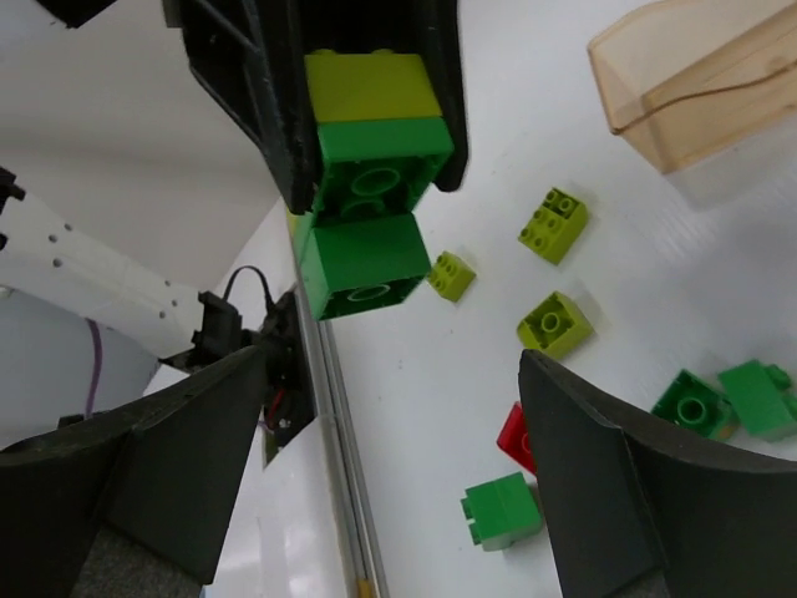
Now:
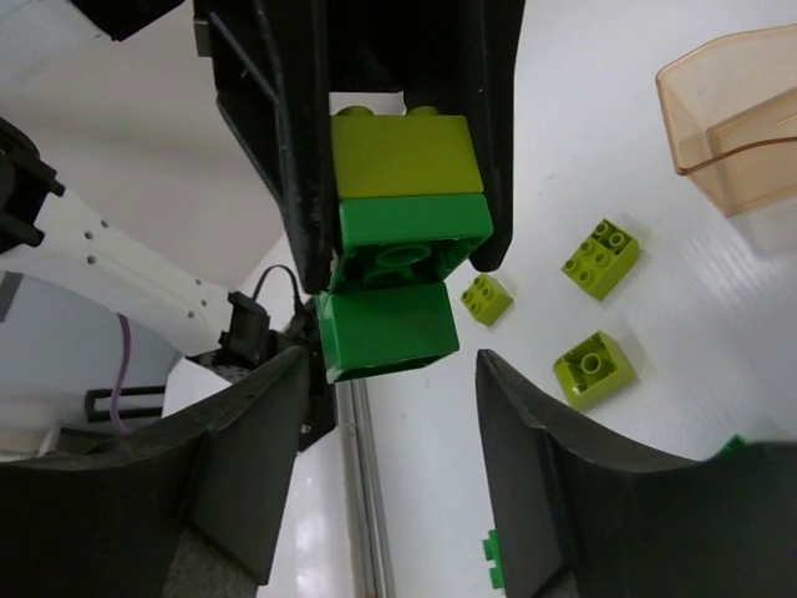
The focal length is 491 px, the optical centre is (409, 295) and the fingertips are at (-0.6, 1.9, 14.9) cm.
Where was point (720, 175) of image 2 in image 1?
[654, 136]
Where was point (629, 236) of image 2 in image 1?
[577, 200]
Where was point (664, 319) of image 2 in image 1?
[615, 275]
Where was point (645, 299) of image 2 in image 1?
[597, 259]
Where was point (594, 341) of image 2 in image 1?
[552, 301]
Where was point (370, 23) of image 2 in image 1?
out of view
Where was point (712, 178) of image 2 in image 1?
[647, 140]
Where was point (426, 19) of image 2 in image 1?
out of view
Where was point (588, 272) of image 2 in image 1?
[542, 238]
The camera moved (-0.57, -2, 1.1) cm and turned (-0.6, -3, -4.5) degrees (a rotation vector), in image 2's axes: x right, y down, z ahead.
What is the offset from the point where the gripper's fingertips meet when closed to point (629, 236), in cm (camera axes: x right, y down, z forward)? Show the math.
Match in image 1: (577, 200)
Lens distortion: small
Corrected for the turn = (577, 200) rotated by (0.6, 3, 4.5) degrees = (614, 208)
Parallax in y = 208 - 236 = -28 px
Pixels from centre = 208 - 295 = -87 px
Depth = (focal length * move down - pixels from centre * move ahead) / parallax = (491 * (-2) - (-87) * 1.1) / (-28) = (-982 - (-95.7)) / (-28) = -886.3 / (-28) = 31.7 cm
Right of the camera ~ 14.3 cm
Down from the camera ~ -3.9 cm
Offset = (right, down, depth) - fingertips = (14.3, -3.9, 31.7) - (-0.6, 1.9, 14.9) = (14.9, -5.8, 16.8) cm
Between the fingers? no
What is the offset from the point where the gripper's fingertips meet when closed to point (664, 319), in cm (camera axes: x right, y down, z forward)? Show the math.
Match in image 1: (615, 275)
Lens distortion: small
Corrected for the turn = (615, 275) rotated by (0.6, 3, 4.5) degrees = (647, 287)
Parallax in y = 287 - 319 = -32 px
Pixels from centre = 287 - 295 = -8 px
Depth = (focal length * move down - pixels from centre * move ahead) / parallax = (491 * (-2) - (-8) * 1.1) / (-32) = (-982 - (-8.8)) / (-32) = -973.2 / (-32) = 30.4 cm
Right of the camera ~ 16.0 cm
Down from the camera ~ 1.5 cm
Offset = (right, down, depth) - fingertips = (16.0, 1.5, 30.4) - (-0.6, 1.9, 14.9) = (16.6, -0.4, 15.5) cm
Between the fingers? no
